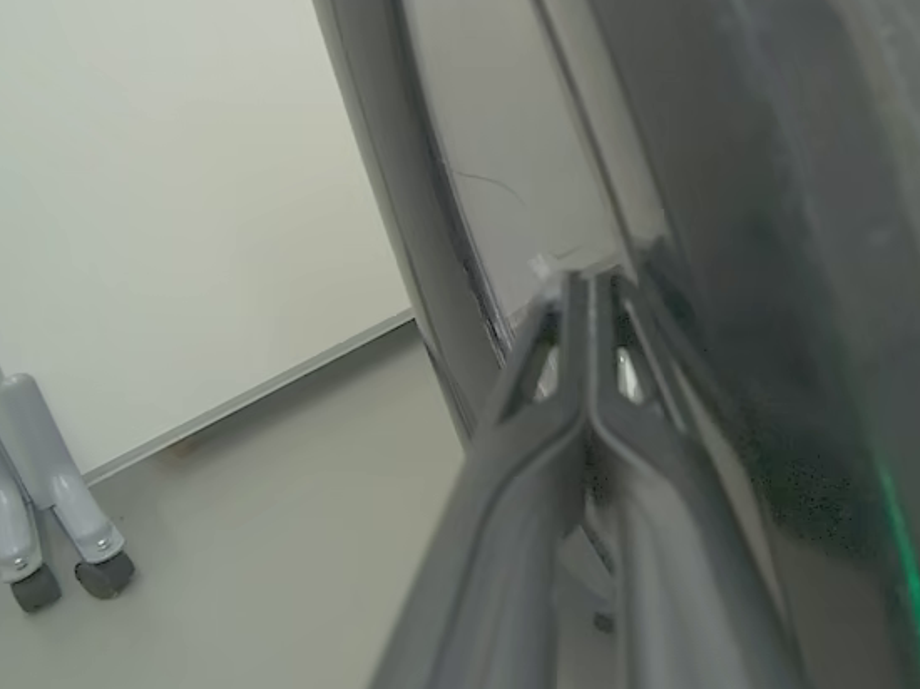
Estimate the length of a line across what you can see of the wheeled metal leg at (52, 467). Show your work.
Real span: about 28.2 cm
Edges: (6, 379), (118, 594)
Span in pixels = sqrt((118 - 6)^2 + (594 - 379)^2) = 242 px
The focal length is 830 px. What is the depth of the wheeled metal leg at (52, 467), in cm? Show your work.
Depth = focal length * real span / span in pixels = 830 * 28.2 / 242 = 96.7 cm
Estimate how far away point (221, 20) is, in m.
1.040
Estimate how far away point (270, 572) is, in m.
0.896
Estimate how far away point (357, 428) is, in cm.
114.1
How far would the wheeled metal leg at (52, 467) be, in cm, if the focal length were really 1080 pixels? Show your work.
Depth = focal length * real span / span in pixels = 1080 * 28.2 / 242 = 125.9 cm
